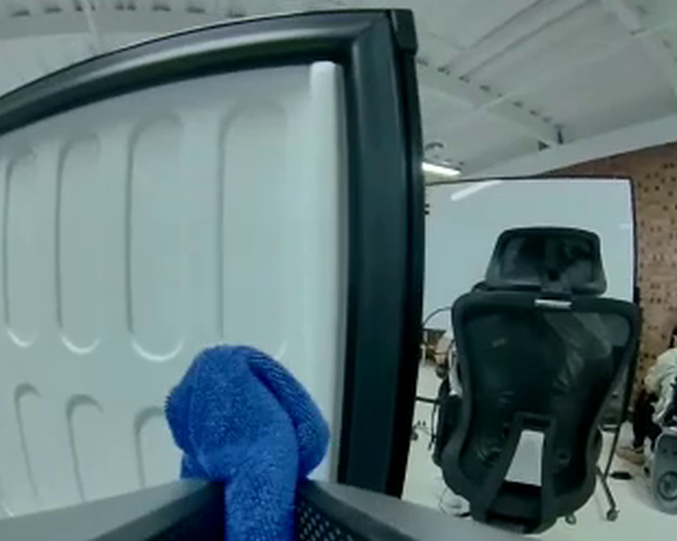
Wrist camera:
Prompt: Guess how far point 165,154 is from the lens.
Response: From the viewpoint of this photo, point 165,154 is 166mm away.

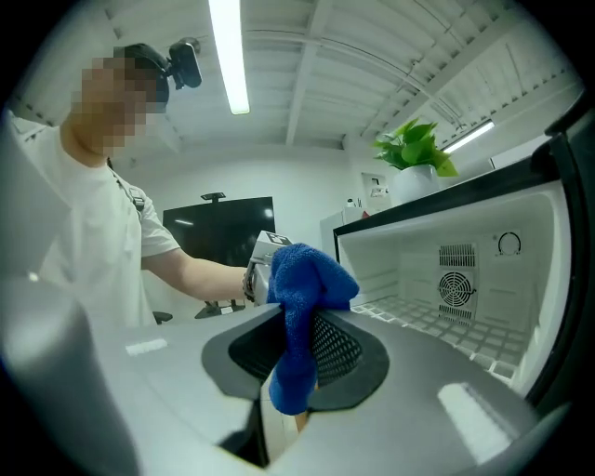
Prompt: Guess how far point 298,121 is from the lens.
Response: From the viewpoint of this photo, point 298,121 is 1725mm away.

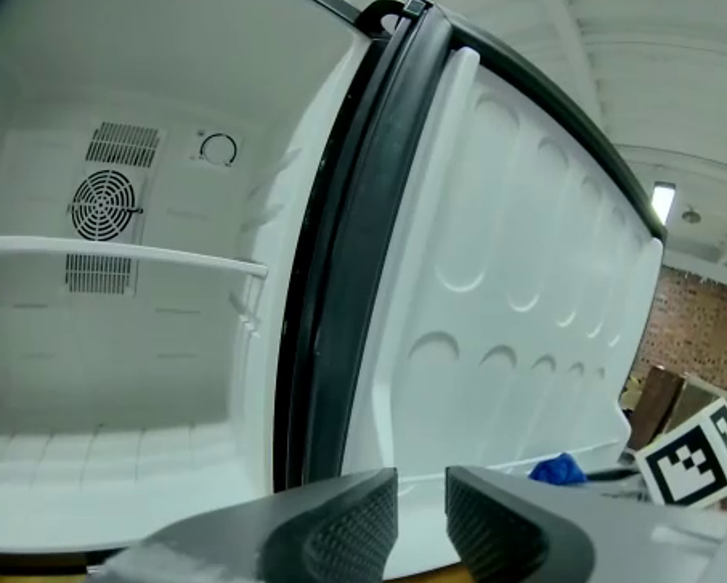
Prompt: Guess how far point 247,365 is from the lens.
Response: From the viewpoint of this photo, point 247,365 is 191mm away.

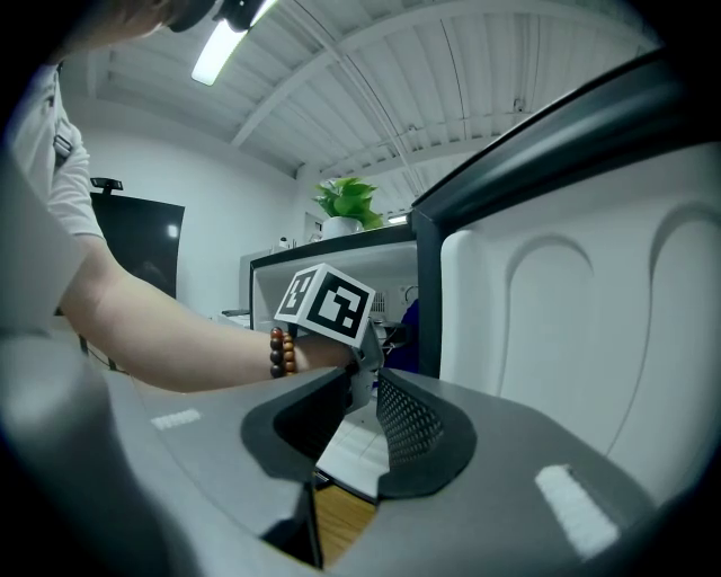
Prompt: Guess how far point 434,271 is from the lens.
Response: From the viewpoint of this photo, point 434,271 is 106mm away.

